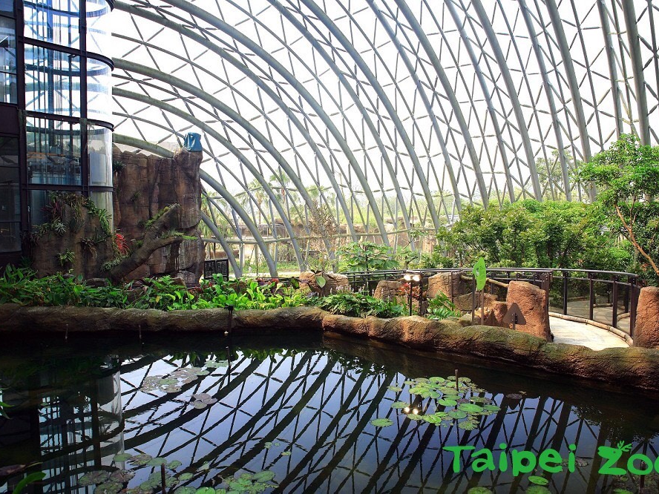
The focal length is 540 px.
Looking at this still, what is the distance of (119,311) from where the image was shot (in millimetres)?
11450

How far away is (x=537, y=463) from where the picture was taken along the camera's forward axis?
558 cm

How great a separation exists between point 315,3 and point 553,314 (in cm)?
1524

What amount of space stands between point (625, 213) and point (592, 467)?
8422 millimetres

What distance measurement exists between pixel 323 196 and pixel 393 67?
10.2m

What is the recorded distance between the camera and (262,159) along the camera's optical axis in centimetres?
3308

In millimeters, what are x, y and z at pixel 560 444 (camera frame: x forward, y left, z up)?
(6054, -2577, -2205)

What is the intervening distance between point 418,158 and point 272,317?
1648 centimetres

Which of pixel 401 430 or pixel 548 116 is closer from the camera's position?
pixel 401 430

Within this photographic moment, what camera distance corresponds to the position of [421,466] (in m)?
5.59

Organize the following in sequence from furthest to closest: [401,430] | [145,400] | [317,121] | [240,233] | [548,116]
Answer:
1. [240,233]
2. [317,121]
3. [548,116]
4. [145,400]
5. [401,430]

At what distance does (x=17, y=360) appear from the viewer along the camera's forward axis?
380 inches

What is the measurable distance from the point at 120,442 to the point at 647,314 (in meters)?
8.11

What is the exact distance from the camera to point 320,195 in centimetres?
3312

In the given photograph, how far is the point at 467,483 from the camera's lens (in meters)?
5.20

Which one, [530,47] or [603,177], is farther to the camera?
[530,47]

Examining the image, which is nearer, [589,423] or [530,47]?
[589,423]

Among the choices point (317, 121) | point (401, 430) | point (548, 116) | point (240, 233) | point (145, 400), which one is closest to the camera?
point (401, 430)

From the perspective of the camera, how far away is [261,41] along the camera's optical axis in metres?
25.8

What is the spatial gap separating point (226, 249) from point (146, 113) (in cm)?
1082

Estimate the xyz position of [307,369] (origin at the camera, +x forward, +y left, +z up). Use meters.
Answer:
(9.38, 0.38, -2.13)

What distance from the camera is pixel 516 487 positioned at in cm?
508

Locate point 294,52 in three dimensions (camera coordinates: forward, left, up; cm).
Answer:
(2568, 164, 923)
